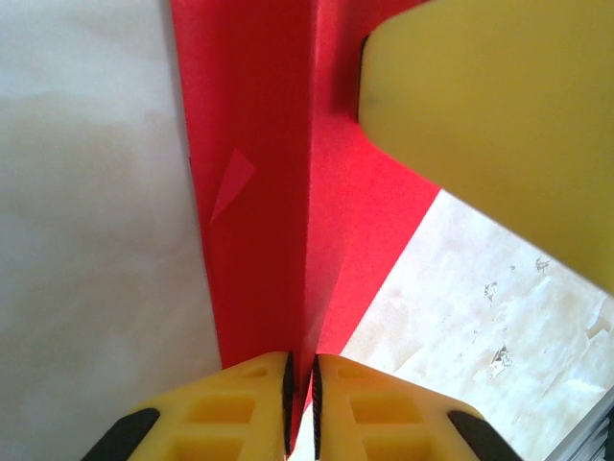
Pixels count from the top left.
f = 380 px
<question>Please tell me the depth of point (x=323, y=94) as seen from the camera.
A. 6.7 cm
B. 3.6 cm</question>
<answer>A</answer>
<question>How far into the scene is point (x=87, y=437), counting from the camera?
A. 12.8 cm
B. 7.8 cm</question>
<answer>B</answer>
<question>distance camera point (x=62, y=169)
A. 13.2 cm
B. 3.2 cm
C. 6.5 cm</question>
<answer>C</answer>
<question>Give the depth of point (x=354, y=68) relative to the camera.
A. 4.1 cm
B. 6.9 cm</question>
<answer>B</answer>
